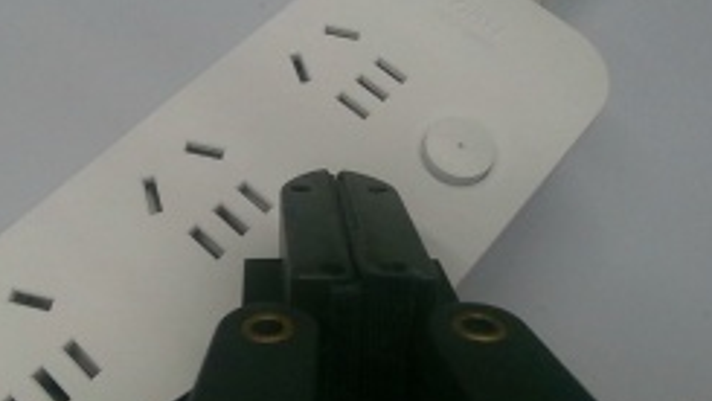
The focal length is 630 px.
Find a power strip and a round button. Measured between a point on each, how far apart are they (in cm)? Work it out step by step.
Power strip: pixel (411, 79), depth: about 13.4 cm
Round button: pixel (457, 143), depth: about 12.6 cm
Gap across the image: about 1.6 cm
Depth gap = 13.4 - 12.6 = 0.8 cm
Total distance = sqrt(gap across the image^2 + depth gap^2) = sqrt(1.6^2 + 0.8^2) = 1.8 cm
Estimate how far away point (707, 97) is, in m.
0.176
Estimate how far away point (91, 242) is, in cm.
11.5
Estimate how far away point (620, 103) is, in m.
0.173
